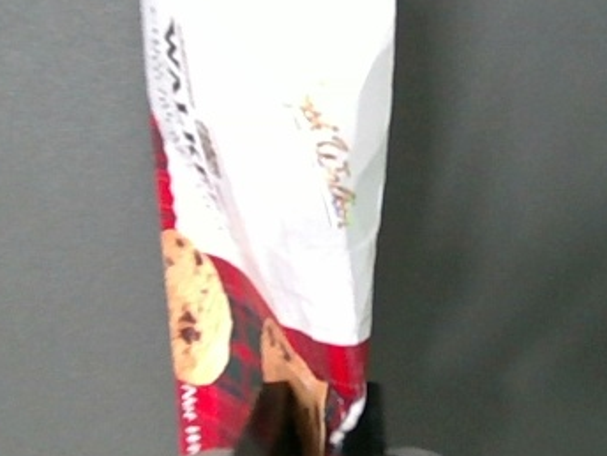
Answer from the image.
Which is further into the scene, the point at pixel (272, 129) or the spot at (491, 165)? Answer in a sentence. Checking the point at pixel (272, 129) against the spot at (491, 165), the farther from the camera turns out to be the spot at (491, 165).
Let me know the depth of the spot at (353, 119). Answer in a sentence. The camera sees the spot at (353, 119) at a depth of 4.9 in.
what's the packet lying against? a plain dark grey surface
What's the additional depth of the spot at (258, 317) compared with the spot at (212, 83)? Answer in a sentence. The depth gap between the spot at (212, 83) and the farther spot at (258, 317) is 1.0 in.
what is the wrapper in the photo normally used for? packaging a snack
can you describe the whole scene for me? a white and red snack packet with pictures of cookies and a tartan pattern is seen against a plain dark grey background. dark gripper tips show at the bottom edge, right by the end of the packet. the image is a bit blurry, so much of the printed text is hard to read.
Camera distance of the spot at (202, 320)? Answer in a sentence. Looking through the camera, the spot at (202, 320) is about 6.8 in away.
